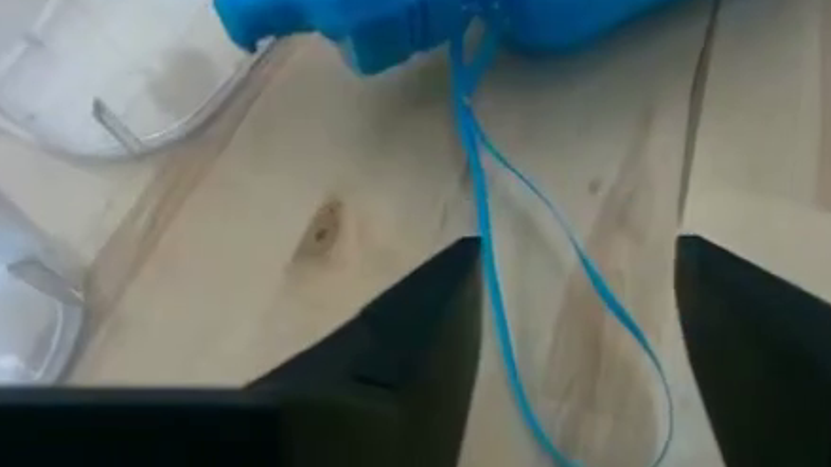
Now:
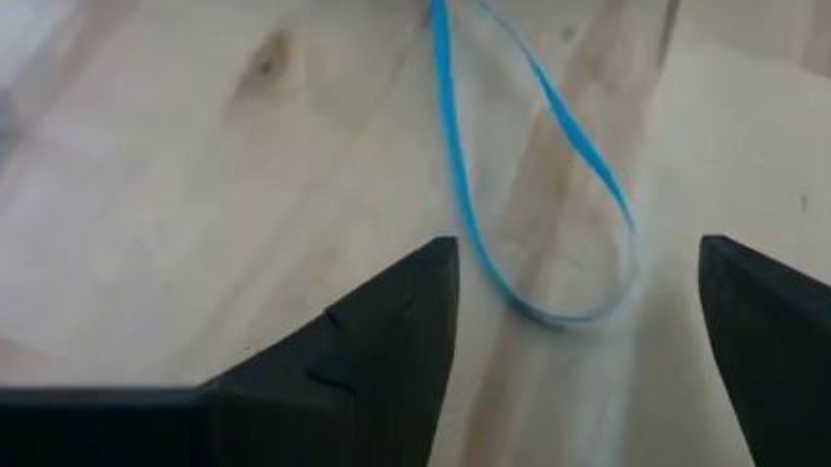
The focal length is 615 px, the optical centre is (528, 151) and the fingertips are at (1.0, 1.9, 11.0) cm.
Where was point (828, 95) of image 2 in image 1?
out of view
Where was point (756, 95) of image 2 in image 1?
[771, 237]
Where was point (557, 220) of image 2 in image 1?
[594, 376]
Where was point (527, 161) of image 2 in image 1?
[563, 320]
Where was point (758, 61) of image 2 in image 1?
[770, 202]
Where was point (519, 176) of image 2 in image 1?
[557, 335]
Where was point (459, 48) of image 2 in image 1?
[496, 207]
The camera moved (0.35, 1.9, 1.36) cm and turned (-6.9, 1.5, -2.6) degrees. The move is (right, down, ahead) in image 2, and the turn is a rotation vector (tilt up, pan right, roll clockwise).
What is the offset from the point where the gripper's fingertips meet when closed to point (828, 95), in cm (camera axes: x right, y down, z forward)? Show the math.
Same point in image 1: out of view, so can't triangulate
Depth by eye ≈ 14.5 cm
Right of the camera = (x − centre x) × depth / focal length = (828 − 528) × 14.5 / 615 = 7.1 cm
Down from the camera = (y − centre y) × depth / focal length = (95 − 151) × 14.5 / 615 = -1.3 cm
Offset = (right, down, depth) − fingertips = (7.1, -1.3, 14.5) − (1.0, 1.9, 11.0) = (6.1, -3.2, 3.5) cm
If I closed now, would that point be between the fingertips? no
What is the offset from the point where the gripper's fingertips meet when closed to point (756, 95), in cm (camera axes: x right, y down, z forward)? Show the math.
Same point in image 1: (771, 237)
Lens distortion: small
With the camera's turn undone = (771, 237) rotated by (6.9, -1.5, 2.6) degrees = (748, 172)
Shift in y = 172 − 95 = 77 px
Pixels from centre = 172 − 151 = 21 px
Depth = (focal length × move down − pixels from centre × move ahead) / shift = (615 × 1.9 − 21 × 1.36) / 77 = (1168.5 − 28.56) / 77 = 1139.94 / 77 = 14.8 cm
Right of the camera = (x − centre x) × depth / focal length = (756 − 528) × 14.8 / 615 = 5.5 cm
Down from the camera = (y − centre y) × depth / focal length = (95 − 151) × 14.8 / 615 = -1.3 cm
Offset = (right, down, depth) − fingertips = (5.5, -1.3, 14.8) − (1.0, 1.9, 11.0) = (4.5, -3.2, 3.8) cm
If I closed now, would that point be between the fingertips? no
